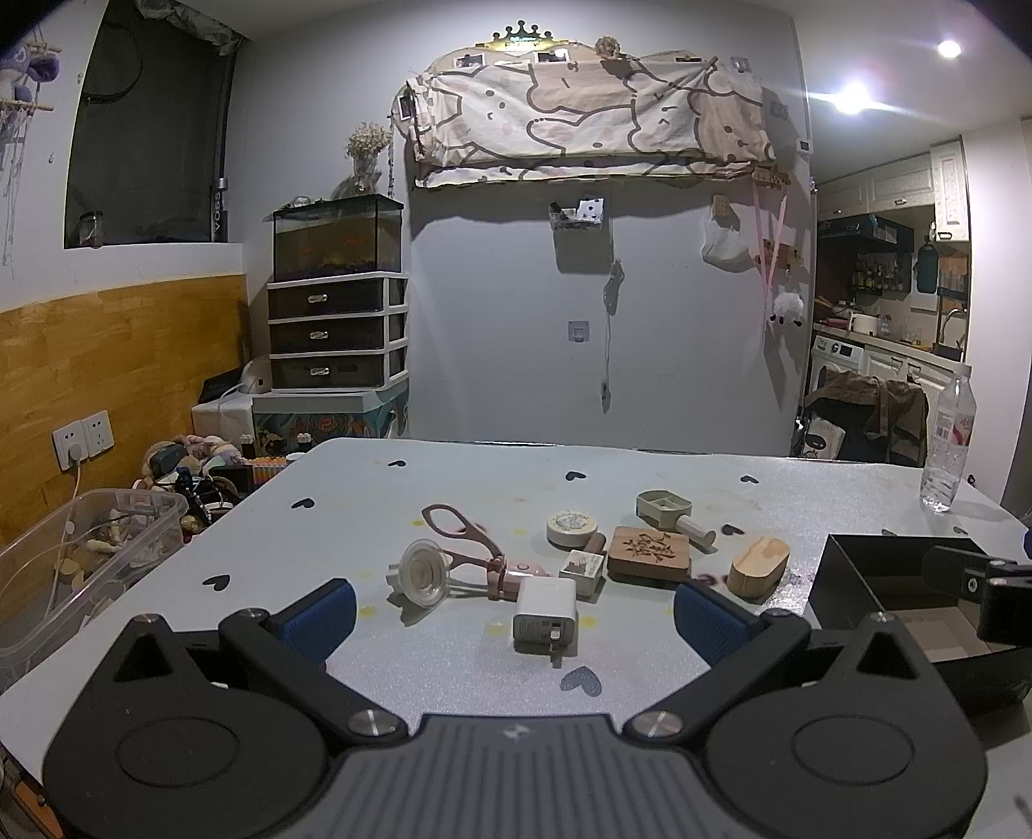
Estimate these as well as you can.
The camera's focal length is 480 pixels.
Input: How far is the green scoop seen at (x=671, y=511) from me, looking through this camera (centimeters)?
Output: 49.8
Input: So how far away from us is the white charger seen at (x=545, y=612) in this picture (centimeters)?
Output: 33.6
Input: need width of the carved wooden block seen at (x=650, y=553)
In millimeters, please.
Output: 76
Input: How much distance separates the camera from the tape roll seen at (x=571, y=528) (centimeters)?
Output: 47.9
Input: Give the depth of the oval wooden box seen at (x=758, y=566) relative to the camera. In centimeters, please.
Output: 39.0
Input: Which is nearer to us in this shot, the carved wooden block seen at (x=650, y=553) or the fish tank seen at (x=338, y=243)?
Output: carved wooden block
